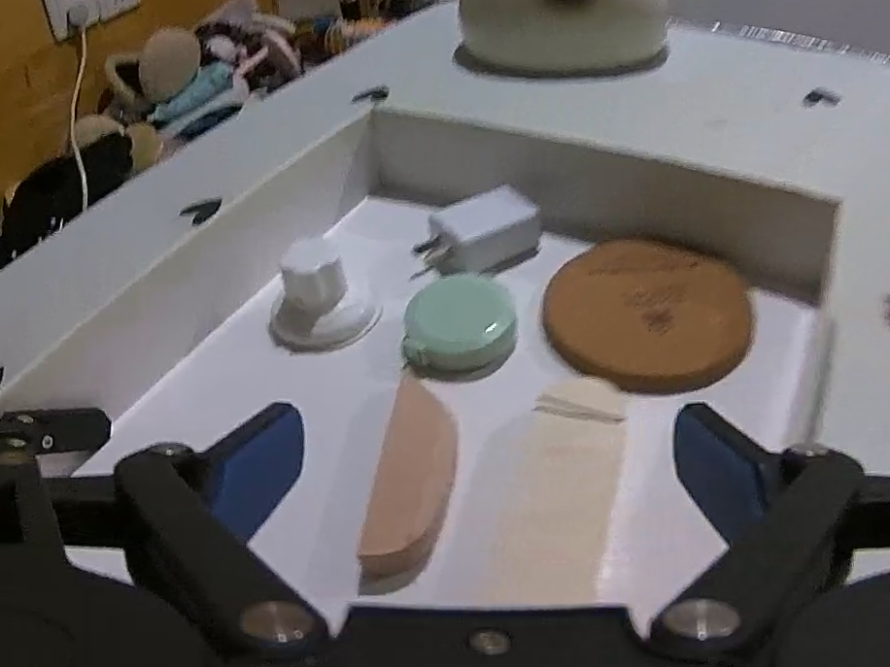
A gripper closing on the mint round case needs an opening of about 2 inches.
Width-wise, the cork coaster comes in at 4 inches.
Between the mint round case and the plug adapter, the lens is nearest to the mint round case.
The distance from the camera to the suction knob is 13 inches.
